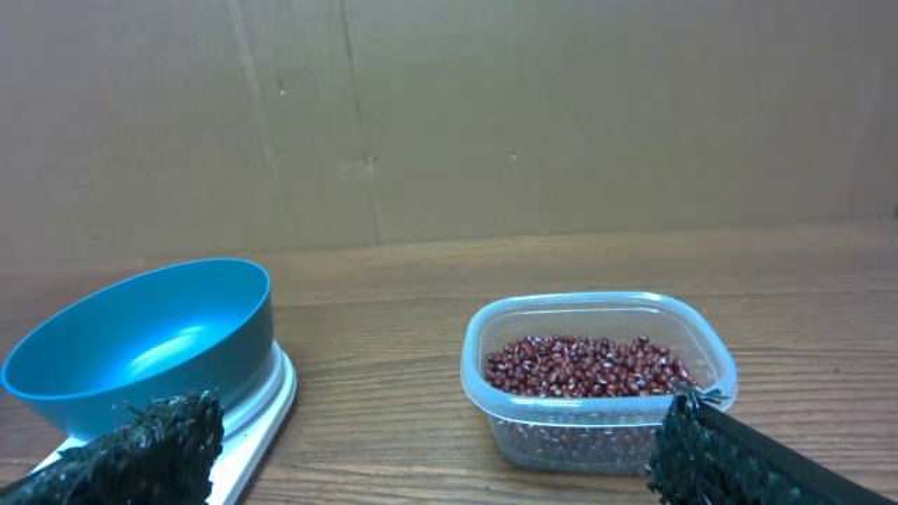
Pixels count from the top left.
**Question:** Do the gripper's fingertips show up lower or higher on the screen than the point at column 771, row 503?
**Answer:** Higher.

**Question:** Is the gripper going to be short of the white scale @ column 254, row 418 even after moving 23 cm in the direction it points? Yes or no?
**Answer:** No.

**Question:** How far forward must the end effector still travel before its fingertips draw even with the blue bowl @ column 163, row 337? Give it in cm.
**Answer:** Approximately 24.9 cm.

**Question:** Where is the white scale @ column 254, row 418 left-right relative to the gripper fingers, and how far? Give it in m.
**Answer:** Left by 0.139 m.

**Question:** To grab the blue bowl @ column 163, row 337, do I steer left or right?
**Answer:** Left.

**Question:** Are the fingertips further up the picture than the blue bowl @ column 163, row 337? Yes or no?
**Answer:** No.

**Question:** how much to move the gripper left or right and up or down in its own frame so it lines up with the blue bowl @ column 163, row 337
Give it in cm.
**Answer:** Left by 24.4 cm; down by 15.8 cm.

